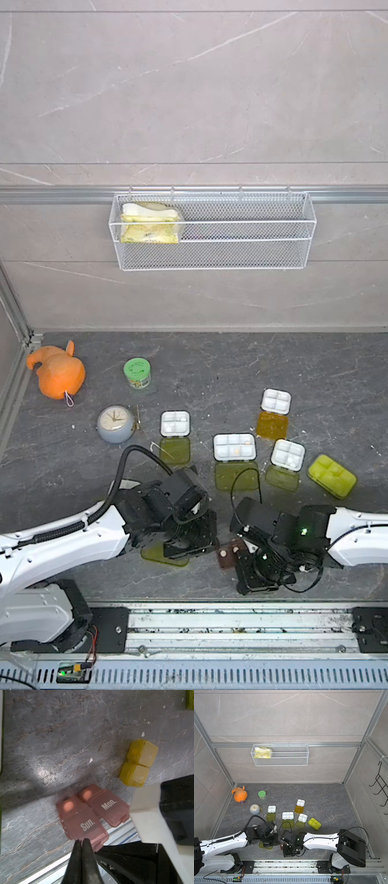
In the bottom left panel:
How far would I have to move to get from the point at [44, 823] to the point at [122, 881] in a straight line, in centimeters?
11.1 cm
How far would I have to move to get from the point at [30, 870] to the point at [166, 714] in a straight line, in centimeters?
28.5 cm
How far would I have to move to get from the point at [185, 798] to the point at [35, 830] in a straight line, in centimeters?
13.0 cm
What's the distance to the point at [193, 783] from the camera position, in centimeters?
7.9 cm
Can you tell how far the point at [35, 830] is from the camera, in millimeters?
125 mm
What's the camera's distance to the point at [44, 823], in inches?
5.1 in
